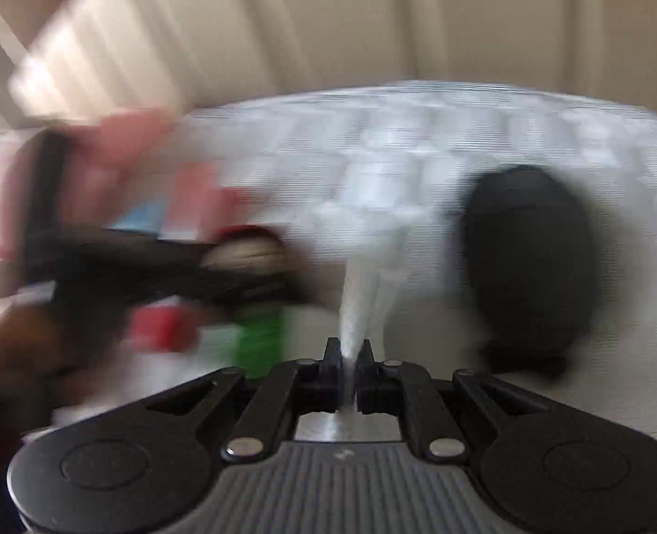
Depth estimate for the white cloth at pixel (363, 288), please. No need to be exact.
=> 0.13 metres
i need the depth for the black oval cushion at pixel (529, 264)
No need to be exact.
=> 0.18 metres
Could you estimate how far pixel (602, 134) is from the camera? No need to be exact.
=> 0.23 metres
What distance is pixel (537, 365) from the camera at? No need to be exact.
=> 0.17 metres
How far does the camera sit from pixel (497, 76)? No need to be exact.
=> 0.31 metres
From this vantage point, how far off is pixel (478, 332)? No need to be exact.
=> 0.19 metres
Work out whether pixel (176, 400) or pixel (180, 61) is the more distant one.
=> Pixel (180, 61)
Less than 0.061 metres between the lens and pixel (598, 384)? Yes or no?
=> No
